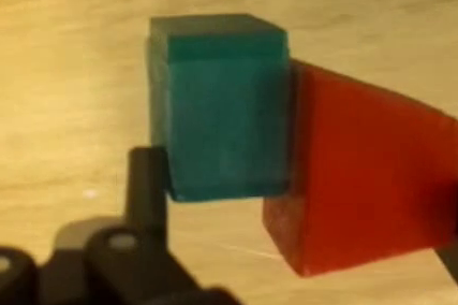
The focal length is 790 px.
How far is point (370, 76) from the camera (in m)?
0.305
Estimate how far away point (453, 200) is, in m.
0.154
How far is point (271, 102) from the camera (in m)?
0.158
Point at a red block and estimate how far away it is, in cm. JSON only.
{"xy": [366, 209], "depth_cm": 15.4}
